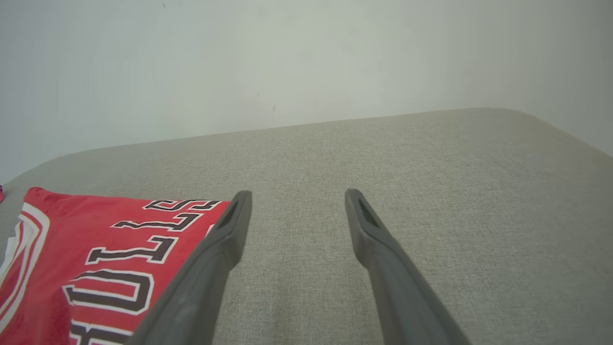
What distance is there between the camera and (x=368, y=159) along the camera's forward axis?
288 mm

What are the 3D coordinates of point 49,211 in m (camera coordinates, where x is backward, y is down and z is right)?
(-0.219, 0.021, -0.253)

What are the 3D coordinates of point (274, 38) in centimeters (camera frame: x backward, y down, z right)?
(-50.4, -32.8, -7.2)

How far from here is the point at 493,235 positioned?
0.599 ft

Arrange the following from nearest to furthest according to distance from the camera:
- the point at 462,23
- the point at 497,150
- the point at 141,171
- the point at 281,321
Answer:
the point at 281,321, the point at 497,150, the point at 141,171, the point at 462,23

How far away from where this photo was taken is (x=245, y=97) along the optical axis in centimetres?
57.6

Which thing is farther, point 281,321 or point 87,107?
point 87,107

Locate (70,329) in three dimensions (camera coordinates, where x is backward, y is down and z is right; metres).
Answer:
(-0.131, 0.083, -0.141)

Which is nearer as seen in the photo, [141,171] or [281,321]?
[281,321]

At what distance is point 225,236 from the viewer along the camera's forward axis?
83 mm

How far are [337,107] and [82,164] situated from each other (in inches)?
20.66

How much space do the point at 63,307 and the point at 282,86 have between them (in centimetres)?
53.4

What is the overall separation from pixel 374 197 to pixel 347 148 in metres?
0.110

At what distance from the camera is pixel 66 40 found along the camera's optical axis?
52.0 centimetres

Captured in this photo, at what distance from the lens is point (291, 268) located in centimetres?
18.4

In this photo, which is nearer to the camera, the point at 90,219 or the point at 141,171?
the point at 90,219

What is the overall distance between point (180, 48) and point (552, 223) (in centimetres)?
69.1

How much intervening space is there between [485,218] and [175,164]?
15.22 inches

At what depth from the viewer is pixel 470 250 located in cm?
17.6

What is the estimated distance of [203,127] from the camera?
24.45 inches

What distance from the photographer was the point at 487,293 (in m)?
0.151

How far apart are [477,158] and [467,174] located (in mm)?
40

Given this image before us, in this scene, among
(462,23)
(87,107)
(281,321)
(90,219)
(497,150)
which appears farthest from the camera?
(87,107)
